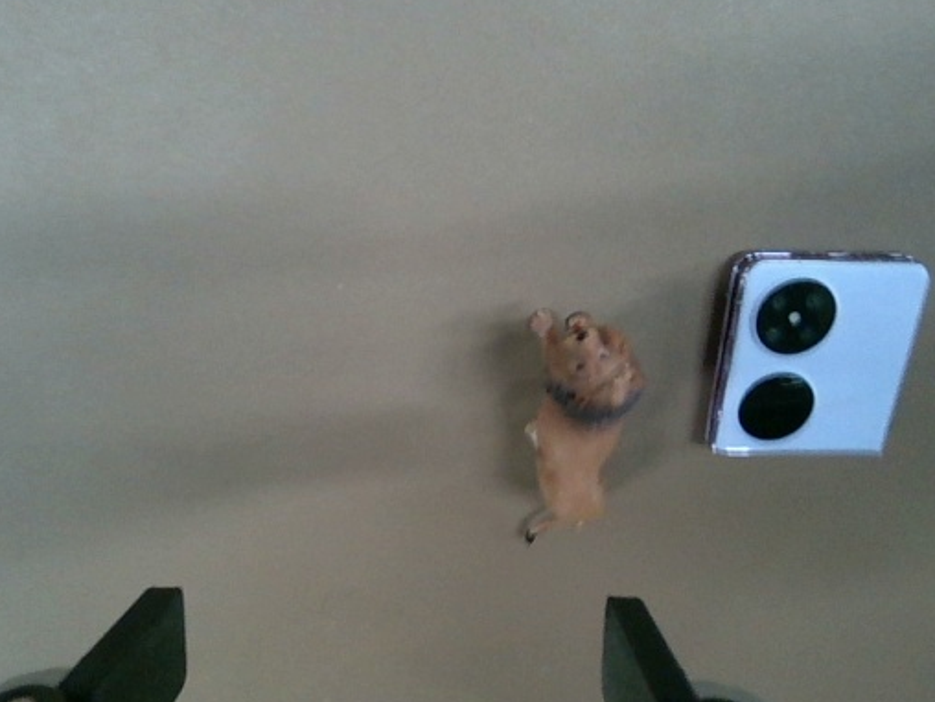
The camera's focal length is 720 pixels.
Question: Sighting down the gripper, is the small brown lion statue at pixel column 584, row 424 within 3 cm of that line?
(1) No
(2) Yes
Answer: (1) No

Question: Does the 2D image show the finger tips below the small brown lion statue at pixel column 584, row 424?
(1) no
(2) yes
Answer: (2) yes

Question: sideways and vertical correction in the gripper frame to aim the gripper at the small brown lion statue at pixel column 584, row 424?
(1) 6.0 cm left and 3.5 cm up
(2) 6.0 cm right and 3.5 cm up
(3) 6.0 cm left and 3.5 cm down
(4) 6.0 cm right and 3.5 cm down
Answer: (2) 6.0 cm right and 3.5 cm up

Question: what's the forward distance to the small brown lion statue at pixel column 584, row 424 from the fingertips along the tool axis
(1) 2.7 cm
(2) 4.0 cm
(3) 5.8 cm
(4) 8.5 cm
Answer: (4) 8.5 cm

